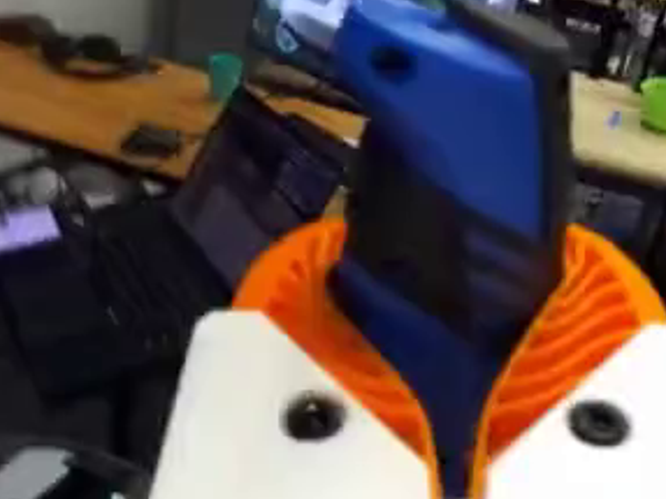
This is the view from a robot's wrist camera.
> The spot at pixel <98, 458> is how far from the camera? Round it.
about 54 cm
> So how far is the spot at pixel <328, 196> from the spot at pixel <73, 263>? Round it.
about 36 cm
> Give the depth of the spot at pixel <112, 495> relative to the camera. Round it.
about 51 cm
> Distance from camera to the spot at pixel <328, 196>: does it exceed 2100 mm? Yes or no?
no
